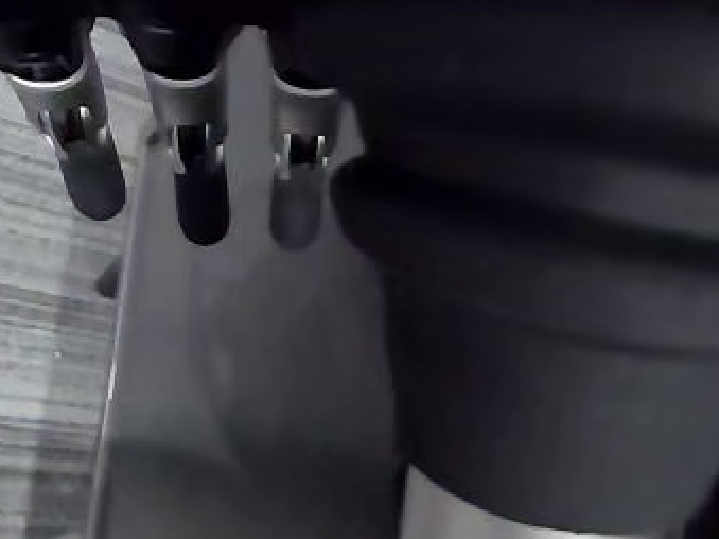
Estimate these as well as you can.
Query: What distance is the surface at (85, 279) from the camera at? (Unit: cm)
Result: 56.0 centimeters
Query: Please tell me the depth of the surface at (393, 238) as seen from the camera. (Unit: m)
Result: 0.053 meters
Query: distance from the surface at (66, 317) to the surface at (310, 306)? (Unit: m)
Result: 0.434 meters
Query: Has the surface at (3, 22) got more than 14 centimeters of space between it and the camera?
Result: no
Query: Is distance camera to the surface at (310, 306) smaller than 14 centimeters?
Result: no
